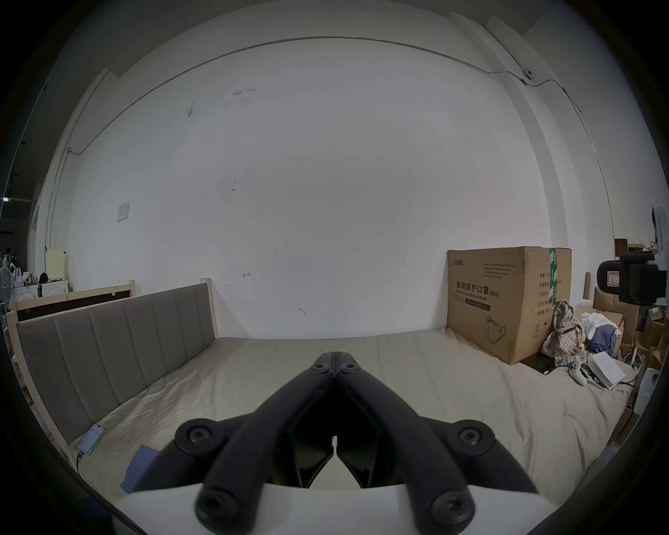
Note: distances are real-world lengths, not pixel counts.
how far apart point <218, 233> and point <267, 342> 0.734 metres
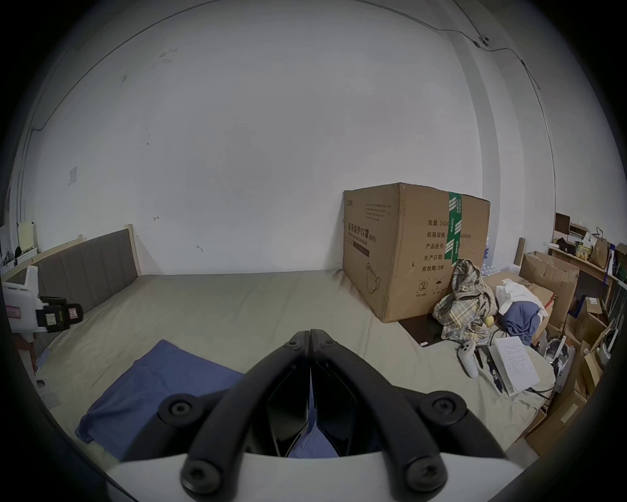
how far apart point <283, 171> and point <234, 298> 0.739 metres
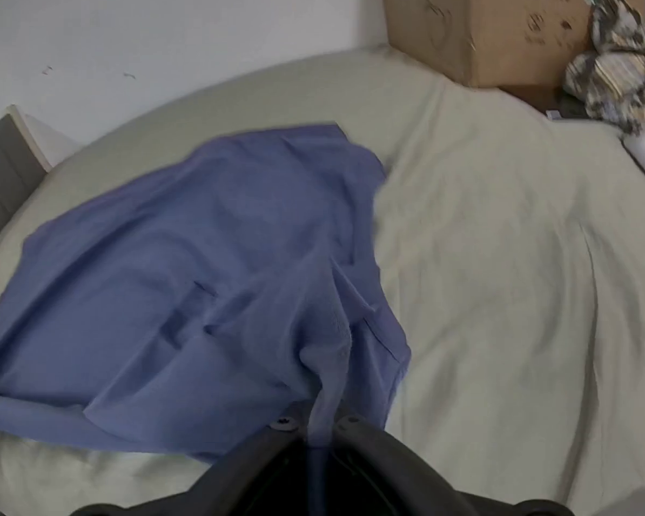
how far apart point <495, 106> and point <455, 280> 0.375 metres
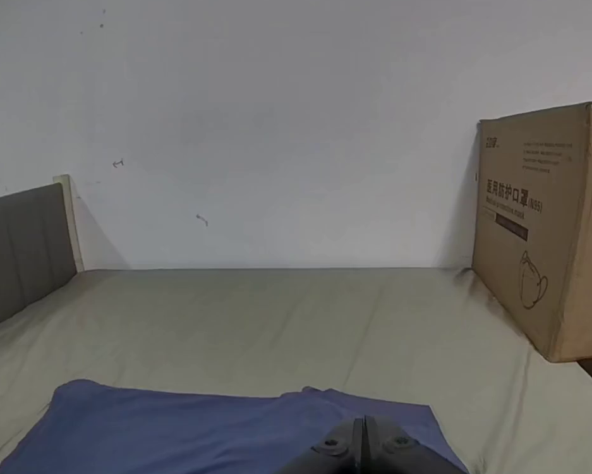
how far apart point <326, 209> and point <519, 340> 0.715 metres
